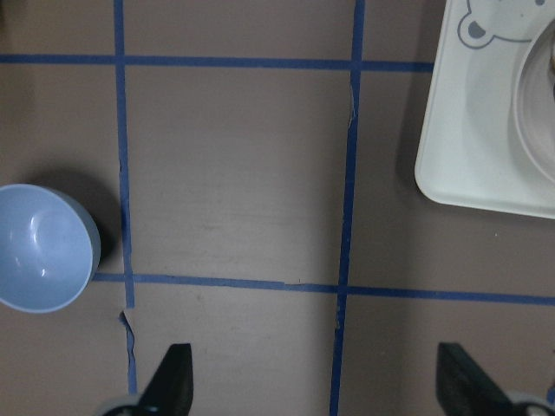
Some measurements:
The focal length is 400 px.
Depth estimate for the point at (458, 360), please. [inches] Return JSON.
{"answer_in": 5.1}
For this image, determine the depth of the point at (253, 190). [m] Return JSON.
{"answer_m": 0.429}
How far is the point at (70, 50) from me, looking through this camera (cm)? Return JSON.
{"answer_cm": 41.6}
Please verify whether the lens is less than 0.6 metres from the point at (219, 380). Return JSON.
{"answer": true}
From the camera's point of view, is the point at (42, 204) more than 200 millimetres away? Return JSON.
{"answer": true}
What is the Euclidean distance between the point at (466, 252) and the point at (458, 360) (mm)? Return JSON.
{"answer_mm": 328}
